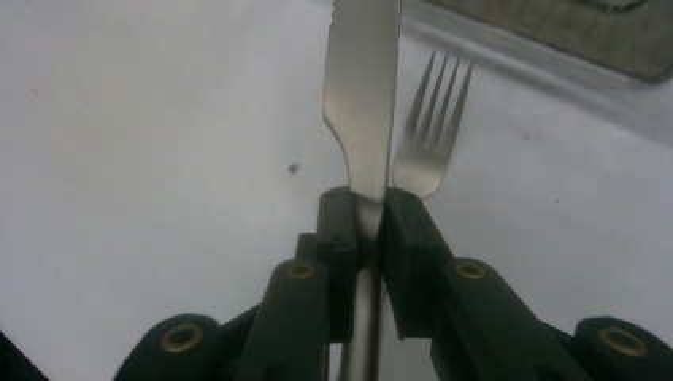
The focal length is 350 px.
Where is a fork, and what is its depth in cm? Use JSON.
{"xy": [426, 142], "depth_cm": 16.4}
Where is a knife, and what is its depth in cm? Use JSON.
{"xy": [361, 67], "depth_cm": 9.3}
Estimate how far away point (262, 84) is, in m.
0.184
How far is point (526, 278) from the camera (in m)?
0.146
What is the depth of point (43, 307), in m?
0.176
